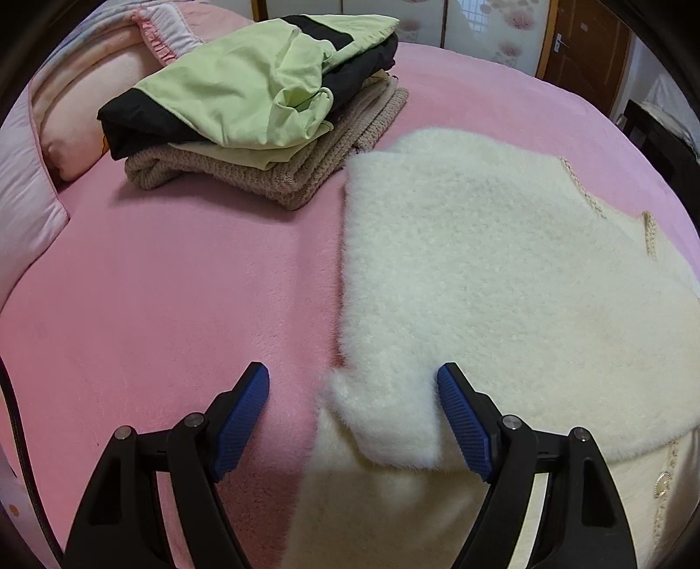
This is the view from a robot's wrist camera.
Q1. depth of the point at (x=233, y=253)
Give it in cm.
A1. Around 17.0 centimeters.

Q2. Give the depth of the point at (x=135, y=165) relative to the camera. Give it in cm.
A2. Around 19.6 centimeters.

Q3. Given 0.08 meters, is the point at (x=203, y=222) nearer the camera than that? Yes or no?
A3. No.

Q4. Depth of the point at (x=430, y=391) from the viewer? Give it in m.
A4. Around 0.104 meters.

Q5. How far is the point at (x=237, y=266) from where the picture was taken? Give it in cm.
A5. Around 16.5 centimeters.

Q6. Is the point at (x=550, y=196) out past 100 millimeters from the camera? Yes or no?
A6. Yes.

